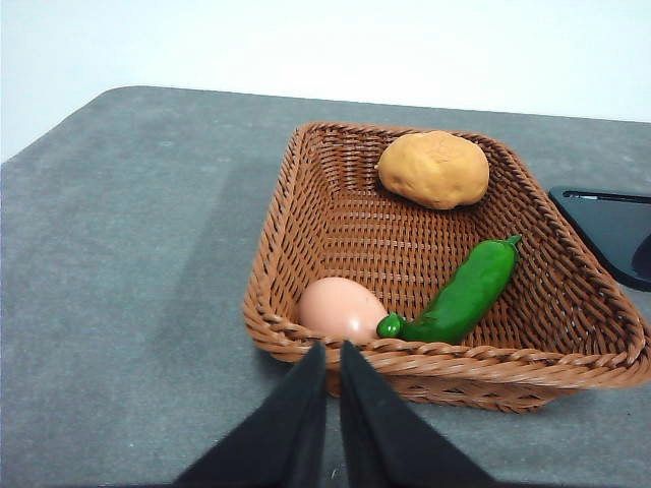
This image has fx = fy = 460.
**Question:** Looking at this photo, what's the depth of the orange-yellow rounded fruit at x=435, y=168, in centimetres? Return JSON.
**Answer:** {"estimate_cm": 37.1}

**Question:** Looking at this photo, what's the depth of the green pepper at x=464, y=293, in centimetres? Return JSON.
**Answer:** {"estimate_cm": 27.5}

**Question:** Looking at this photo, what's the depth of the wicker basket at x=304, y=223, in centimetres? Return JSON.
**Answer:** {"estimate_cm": 32.4}

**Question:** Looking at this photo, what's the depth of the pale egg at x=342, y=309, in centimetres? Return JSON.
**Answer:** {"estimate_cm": 24.0}

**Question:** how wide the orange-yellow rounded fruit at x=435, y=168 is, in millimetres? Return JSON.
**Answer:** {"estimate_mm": 63}

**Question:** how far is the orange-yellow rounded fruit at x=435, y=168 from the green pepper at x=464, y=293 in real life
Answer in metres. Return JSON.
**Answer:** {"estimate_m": 0.132}

